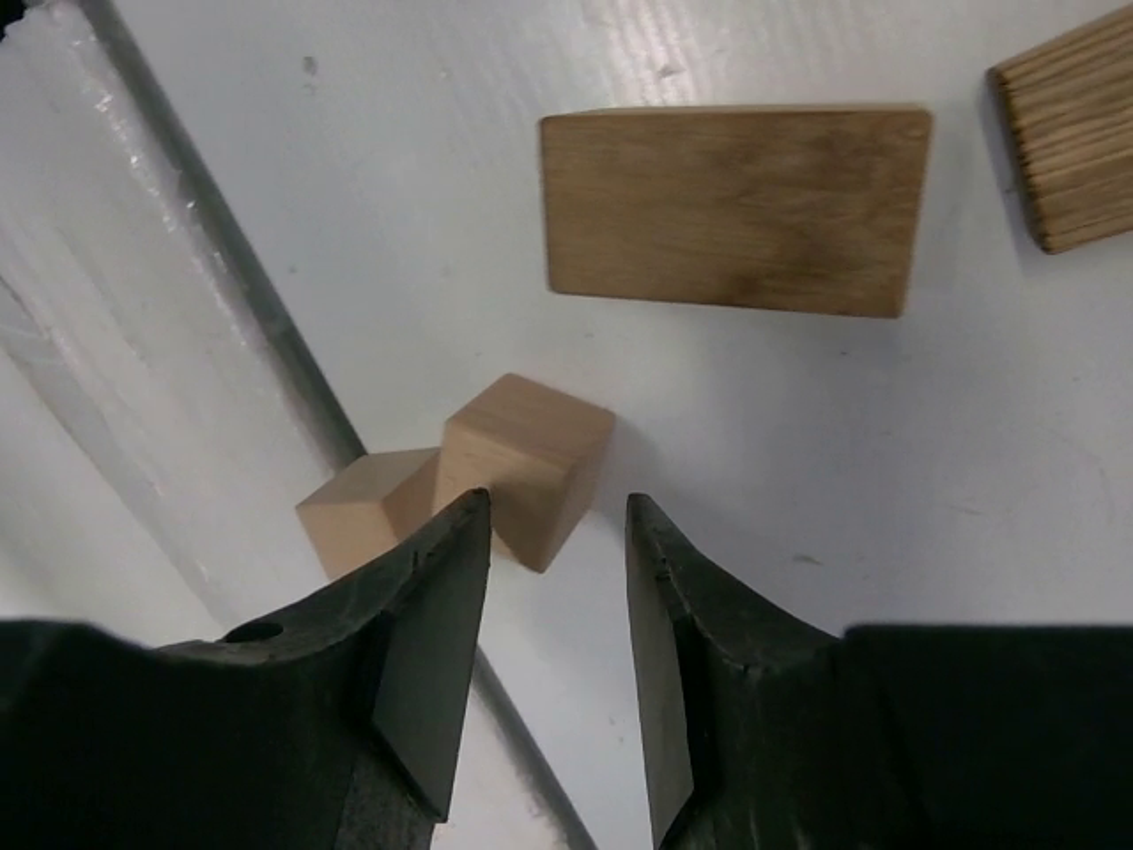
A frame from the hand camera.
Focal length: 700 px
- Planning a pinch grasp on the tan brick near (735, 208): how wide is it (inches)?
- Around 1.2 in, I'd say.
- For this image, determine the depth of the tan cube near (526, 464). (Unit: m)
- Maybe 0.144 m.
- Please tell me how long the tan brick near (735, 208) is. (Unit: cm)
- 5.9 cm, roughly.
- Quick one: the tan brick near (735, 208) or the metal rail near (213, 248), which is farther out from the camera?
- The more distant is the metal rail.
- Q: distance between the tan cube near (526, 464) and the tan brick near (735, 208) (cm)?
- approx 6.6 cm
